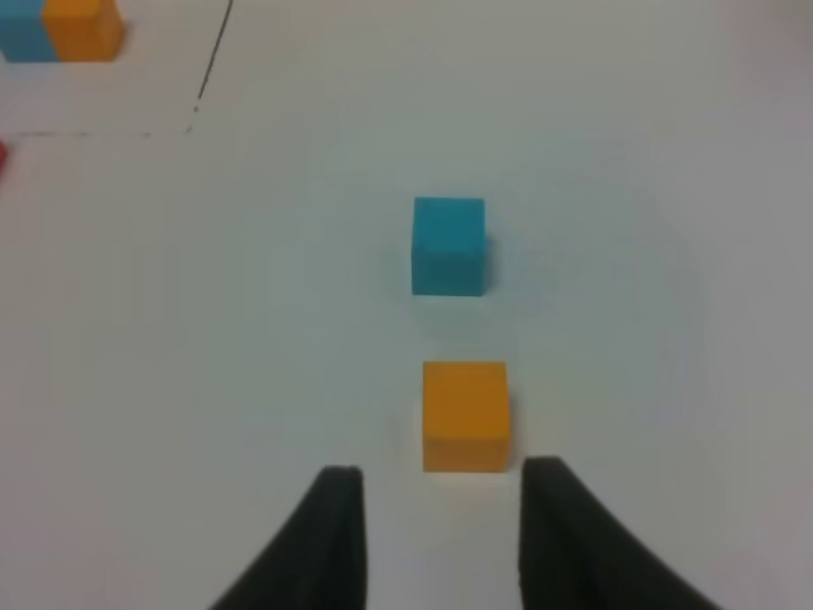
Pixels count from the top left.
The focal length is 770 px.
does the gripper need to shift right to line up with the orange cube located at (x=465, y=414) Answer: yep
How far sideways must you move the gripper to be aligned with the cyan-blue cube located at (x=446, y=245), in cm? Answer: 2.6 to the right
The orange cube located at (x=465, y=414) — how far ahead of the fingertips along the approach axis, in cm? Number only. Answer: 20.4
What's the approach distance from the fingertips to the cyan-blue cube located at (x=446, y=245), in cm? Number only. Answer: 28.9
